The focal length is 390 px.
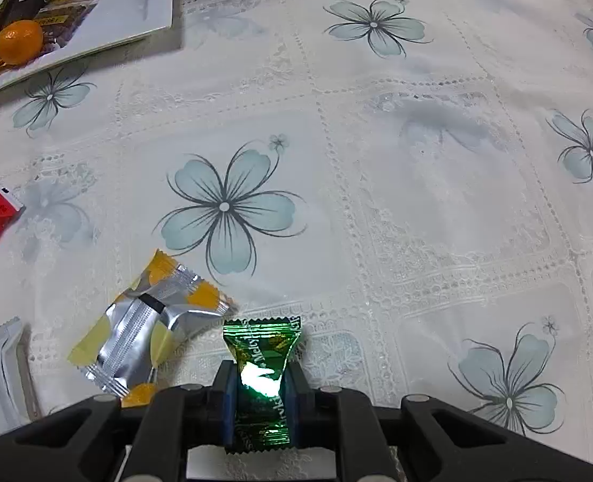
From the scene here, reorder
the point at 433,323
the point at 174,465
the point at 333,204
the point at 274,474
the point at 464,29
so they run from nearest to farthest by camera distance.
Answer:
the point at 174,465 < the point at 274,474 < the point at 433,323 < the point at 333,204 < the point at 464,29

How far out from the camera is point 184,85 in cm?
24.9

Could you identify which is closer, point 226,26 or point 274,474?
point 274,474

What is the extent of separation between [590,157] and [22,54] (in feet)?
1.413

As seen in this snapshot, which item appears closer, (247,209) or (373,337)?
(373,337)

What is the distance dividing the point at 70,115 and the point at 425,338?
272 mm

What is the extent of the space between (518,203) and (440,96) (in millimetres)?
84

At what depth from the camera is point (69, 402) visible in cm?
17.5

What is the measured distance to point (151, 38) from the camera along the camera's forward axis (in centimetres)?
27.1

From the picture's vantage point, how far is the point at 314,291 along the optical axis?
0.195 metres

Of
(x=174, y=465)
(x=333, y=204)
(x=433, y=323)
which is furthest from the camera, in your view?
(x=333, y=204)

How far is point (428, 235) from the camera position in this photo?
20.2 centimetres

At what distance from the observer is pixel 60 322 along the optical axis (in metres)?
0.192

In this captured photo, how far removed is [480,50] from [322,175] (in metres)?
0.171

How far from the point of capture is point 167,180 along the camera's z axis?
0.729ft

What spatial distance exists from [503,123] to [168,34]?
25.1 centimetres

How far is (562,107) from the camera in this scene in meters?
0.235

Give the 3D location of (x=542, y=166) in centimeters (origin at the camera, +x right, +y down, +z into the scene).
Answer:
(15.7, -5.0, 21.7)

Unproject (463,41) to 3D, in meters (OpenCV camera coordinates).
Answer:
(0.129, -0.153, 0.258)

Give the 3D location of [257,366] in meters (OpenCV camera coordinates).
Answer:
(-0.014, 0.046, 0.142)

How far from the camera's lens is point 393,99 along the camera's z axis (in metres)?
0.237

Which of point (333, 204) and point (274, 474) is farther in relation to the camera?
point (333, 204)

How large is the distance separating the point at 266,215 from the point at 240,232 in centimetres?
1.7
